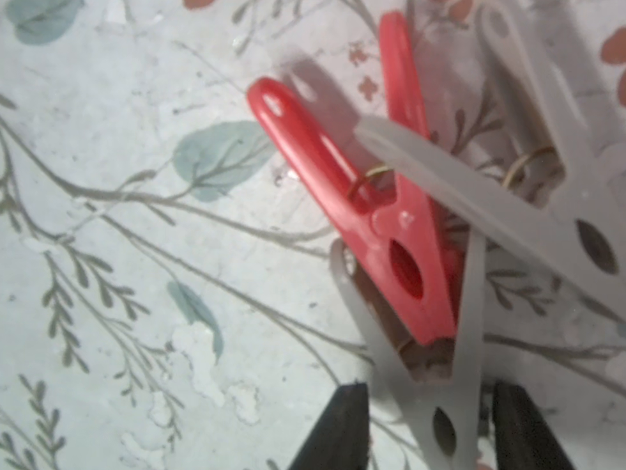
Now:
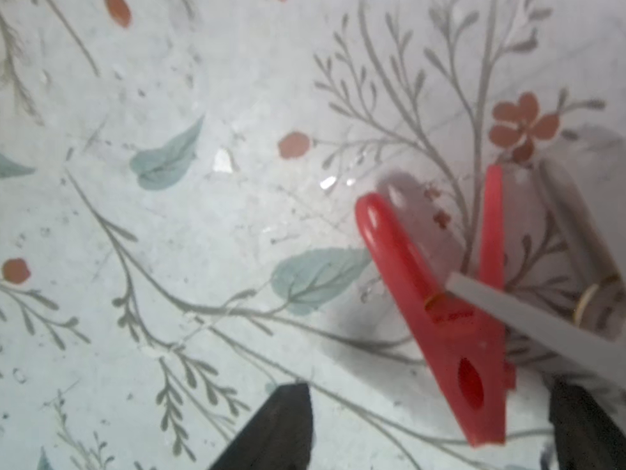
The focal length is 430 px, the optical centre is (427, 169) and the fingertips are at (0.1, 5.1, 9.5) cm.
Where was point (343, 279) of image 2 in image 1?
[255, 158]
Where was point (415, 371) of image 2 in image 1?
[332, 268]
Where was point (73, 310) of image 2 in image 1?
out of view
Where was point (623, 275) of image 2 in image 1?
[557, 144]
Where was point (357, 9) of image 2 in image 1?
out of view
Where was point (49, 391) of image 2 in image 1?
out of view
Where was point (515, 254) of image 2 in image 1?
[448, 131]
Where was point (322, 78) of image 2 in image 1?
out of view
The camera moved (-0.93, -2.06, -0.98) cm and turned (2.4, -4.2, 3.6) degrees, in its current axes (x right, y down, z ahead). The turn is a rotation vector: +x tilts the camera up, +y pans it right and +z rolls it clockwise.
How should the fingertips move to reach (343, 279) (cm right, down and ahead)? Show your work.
Same point in image 1: (255, 158)
Lens distortion: small, but non-square pixels can throw off triangulation
Estimated depth ≈ 10.3 cm
Right of the camera ≈ -2.0 cm
Down from the camera ≈ 2.4 cm
Offset = (right, down, depth) − fingertips = (-2.0, 2.4, 10.3) − (0.1, 5.1, 9.5) = (-2.1, -2.7, 0.8) cm
If I closed now, would that point be between the fingertips? no
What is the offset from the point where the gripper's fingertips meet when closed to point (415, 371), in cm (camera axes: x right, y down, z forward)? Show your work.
Same point in image 1: (332, 268)
Lens distortion: small, but non-square pixels can throw off triangulation
Estimated depth ≈ 10.5 cm
Right of the camera ≈ -0.3 cm
Down from the camera ≈ 4.6 cm
Offset = (right, down, depth) − fingertips = (-0.3, 4.6, 10.5) − (0.1, 5.1, 9.5) = (-0.4, -0.5, 1.0) cm
If I closed now, would that point be between the fingertips? maybe
